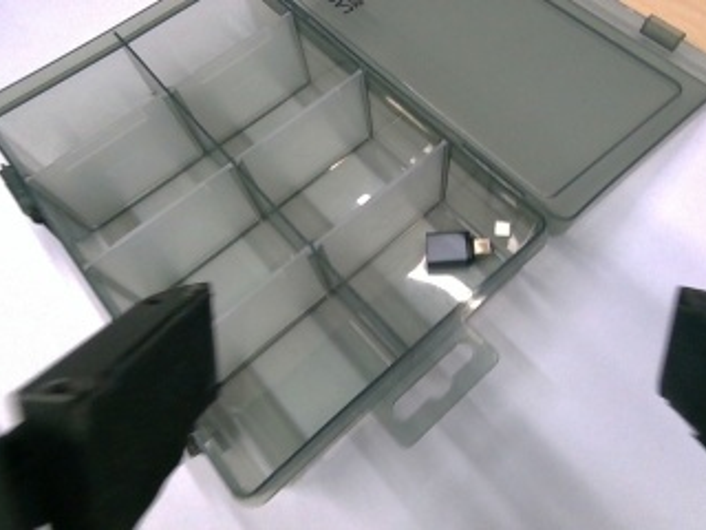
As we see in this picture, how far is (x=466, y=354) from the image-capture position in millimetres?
151

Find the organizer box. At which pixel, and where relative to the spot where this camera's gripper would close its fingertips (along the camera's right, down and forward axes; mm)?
(254, 221), offset (-60, -25, 103)

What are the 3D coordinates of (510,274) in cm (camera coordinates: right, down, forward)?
(5.4, 0.3, 15.9)

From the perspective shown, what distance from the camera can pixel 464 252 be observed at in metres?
0.194

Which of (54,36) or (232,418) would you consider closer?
(232,418)

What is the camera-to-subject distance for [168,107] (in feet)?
0.668

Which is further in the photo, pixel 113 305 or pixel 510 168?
pixel 510 168

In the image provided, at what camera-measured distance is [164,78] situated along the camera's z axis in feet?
0.789

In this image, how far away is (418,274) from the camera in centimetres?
19.8

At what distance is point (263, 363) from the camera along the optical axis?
0.192 metres

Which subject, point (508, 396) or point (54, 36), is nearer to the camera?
point (508, 396)

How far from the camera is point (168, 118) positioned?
0.207m

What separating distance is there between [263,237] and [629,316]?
0.509 ft

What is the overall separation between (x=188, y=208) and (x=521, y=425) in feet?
0.480

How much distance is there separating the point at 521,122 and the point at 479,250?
0.069m

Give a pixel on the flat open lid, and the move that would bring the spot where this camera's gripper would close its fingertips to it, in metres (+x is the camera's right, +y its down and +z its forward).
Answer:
(519,89), offset (0.063, -0.091, 0.115)

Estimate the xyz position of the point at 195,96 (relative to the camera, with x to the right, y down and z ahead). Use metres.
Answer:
(-0.066, -0.072, 0.208)

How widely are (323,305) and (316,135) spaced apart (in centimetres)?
7.0

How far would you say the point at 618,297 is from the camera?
0.185 m
